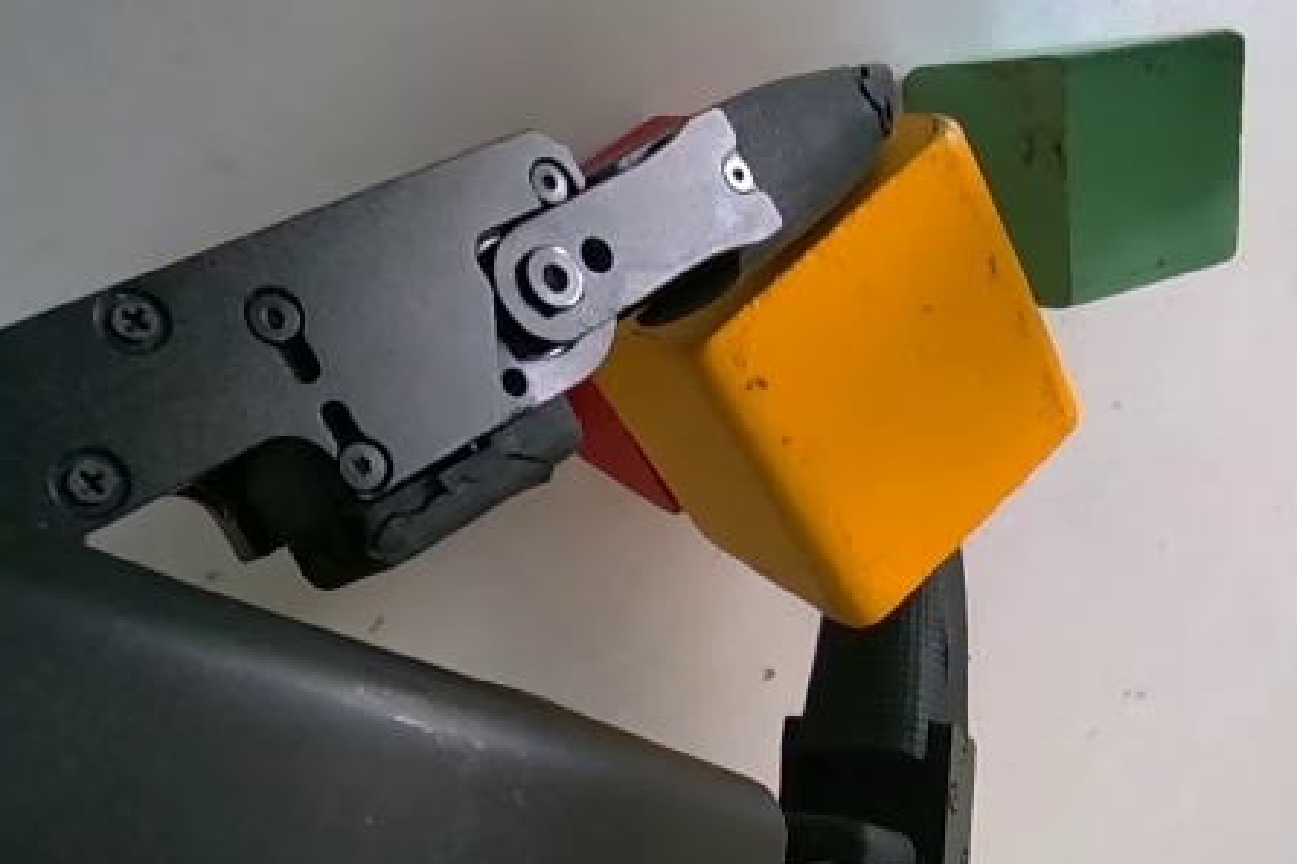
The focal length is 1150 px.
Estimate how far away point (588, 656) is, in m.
0.246
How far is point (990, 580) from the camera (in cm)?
28.8
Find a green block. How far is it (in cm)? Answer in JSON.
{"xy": [1109, 144], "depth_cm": 21.0}
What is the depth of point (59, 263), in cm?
17.2
